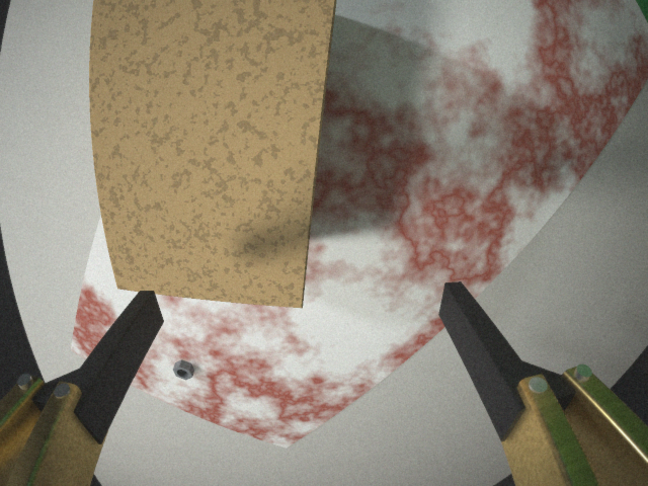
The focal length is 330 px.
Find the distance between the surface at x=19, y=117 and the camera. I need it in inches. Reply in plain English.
Depth: 5.8 inches.
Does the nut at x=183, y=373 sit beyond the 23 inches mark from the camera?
no
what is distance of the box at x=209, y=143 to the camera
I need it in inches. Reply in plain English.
Around 4.3 inches.
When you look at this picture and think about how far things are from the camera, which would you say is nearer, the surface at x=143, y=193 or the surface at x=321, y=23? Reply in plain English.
Should be the surface at x=321, y=23.
